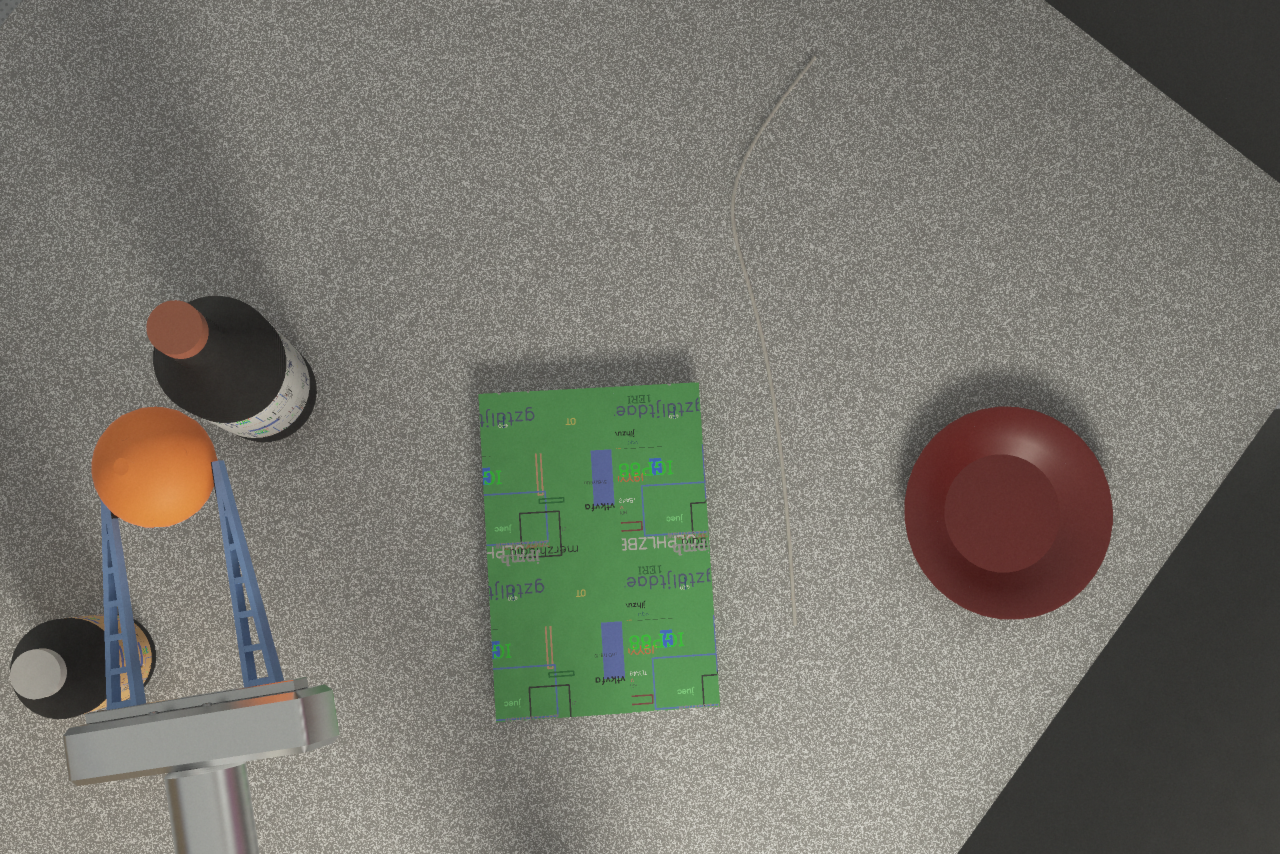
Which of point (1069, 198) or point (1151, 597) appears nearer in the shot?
point (1069, 198)

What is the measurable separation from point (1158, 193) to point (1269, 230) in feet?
0.304

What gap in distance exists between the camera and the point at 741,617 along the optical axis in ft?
3.798

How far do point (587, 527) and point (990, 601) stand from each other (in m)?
0.305

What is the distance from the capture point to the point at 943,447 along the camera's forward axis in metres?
1.165

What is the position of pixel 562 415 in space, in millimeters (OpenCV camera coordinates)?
(-57, -8, 1143)

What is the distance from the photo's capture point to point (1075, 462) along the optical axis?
3.848 ft

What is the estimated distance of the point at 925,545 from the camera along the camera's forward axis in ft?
3.797

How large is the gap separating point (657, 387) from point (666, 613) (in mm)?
166

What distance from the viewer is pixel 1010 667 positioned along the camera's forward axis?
117.0 cm

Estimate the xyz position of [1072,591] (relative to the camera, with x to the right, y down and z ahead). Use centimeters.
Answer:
(32.2, 12.2, 115.8)

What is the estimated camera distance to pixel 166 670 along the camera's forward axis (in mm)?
1122

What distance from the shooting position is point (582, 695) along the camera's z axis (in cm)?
112.6

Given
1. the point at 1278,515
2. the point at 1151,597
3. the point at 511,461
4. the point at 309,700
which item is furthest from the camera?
the point at 1151,597

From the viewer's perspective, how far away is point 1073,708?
5.164ft

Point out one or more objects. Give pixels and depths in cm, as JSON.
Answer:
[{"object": "book", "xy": [598, 551], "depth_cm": 113.6}, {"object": "bottle", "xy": [231, 367], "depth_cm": 92.2}]

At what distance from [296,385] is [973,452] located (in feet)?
1.646

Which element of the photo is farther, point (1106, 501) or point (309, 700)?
point (1106, 501)
